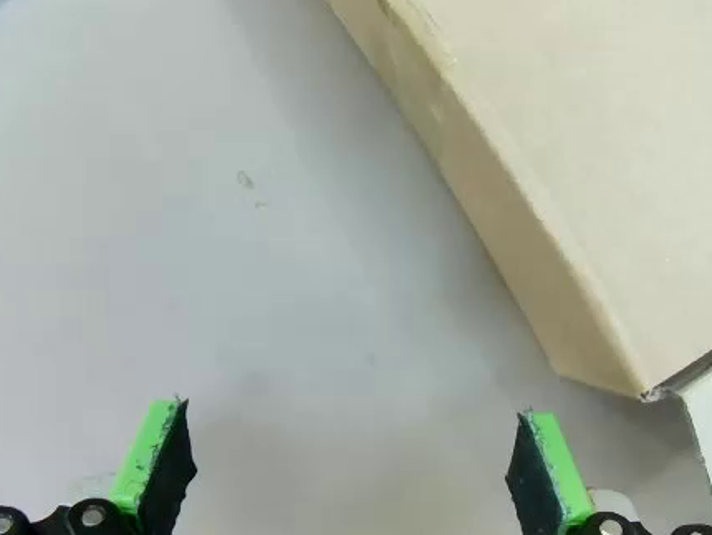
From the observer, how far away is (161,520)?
110 mm

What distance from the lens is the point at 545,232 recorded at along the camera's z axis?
13.6cm

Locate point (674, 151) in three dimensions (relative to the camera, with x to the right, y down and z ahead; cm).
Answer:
(7.9, -2.9, 13.4)

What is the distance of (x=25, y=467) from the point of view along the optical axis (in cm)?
24.7

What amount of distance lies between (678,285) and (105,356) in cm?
22.7

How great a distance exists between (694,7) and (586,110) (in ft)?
0.169

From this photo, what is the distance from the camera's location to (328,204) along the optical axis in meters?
0.251

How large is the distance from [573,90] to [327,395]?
0.513 ft

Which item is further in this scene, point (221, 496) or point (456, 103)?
point (221, 496)

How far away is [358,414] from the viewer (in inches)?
9.46

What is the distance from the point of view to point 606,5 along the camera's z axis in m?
0.140

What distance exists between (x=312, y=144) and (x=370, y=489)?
0.147 metres

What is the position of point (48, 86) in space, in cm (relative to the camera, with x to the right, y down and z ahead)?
(-15.5, -9.2, 26.8)

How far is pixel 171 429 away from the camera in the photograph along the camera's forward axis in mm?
126

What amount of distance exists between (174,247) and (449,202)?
0.119m

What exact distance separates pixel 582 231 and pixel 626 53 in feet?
0.164

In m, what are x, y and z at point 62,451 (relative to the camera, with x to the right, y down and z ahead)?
(-0.136, 0.086, 0.247)

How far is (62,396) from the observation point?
250 millimetres

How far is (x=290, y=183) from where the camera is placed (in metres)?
0.253

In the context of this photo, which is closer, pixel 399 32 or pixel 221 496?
pixel 399 32

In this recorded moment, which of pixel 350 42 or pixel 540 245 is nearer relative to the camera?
pixel 540 245
